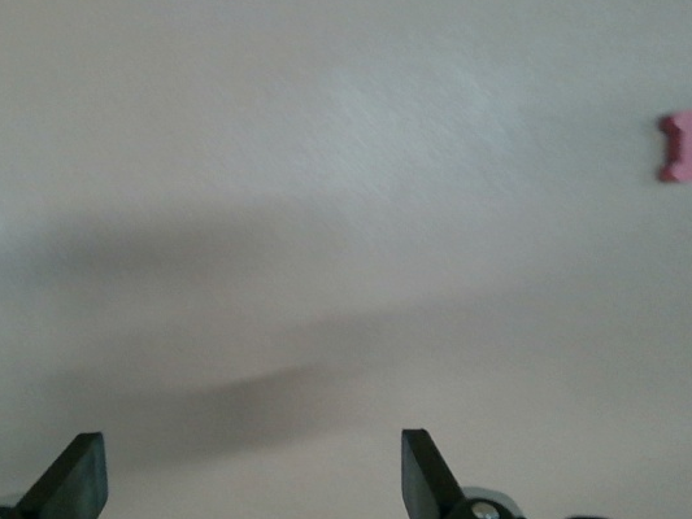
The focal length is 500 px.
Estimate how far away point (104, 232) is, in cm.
22.6
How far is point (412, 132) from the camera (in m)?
0.229
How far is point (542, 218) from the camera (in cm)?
23.6
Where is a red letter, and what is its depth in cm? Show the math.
Position in the image: (680, 147)
Endpoints: (679, 112), (679, 182)
Span in pixels = 182 - 112 = 70 px
Physical span ~ 3.3 cm
Distance = focal length * physical span / span in pixels = 500 * 3.3 / 70 = 23.6 cm
